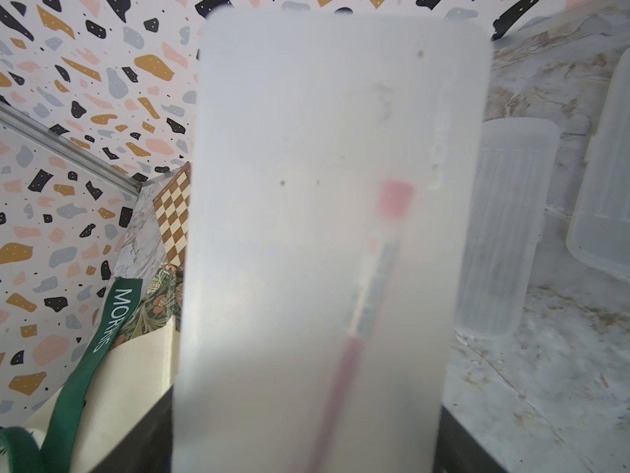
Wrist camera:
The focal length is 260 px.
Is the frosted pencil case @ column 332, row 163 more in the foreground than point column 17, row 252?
Yes.
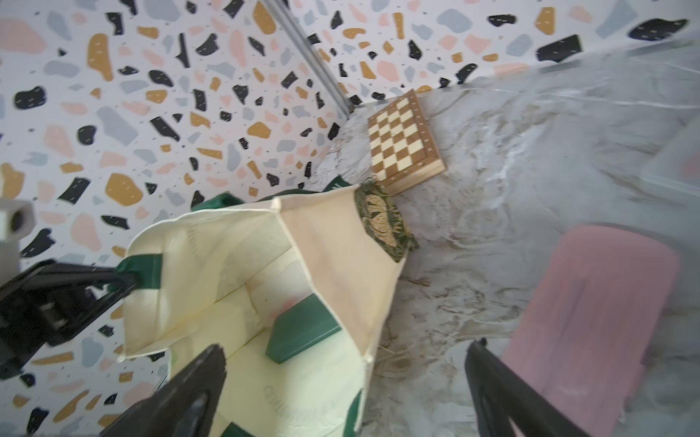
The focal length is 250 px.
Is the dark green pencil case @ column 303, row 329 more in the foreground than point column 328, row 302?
No.
